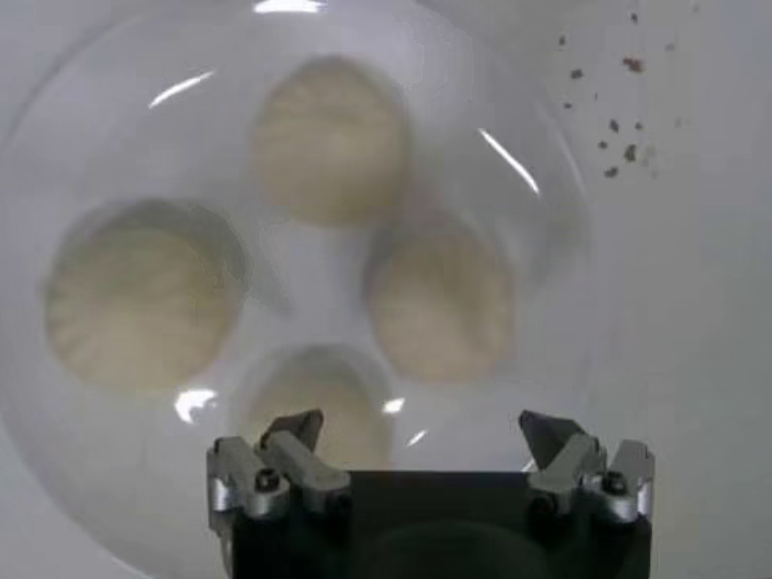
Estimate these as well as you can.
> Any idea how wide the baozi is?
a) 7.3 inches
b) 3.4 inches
b
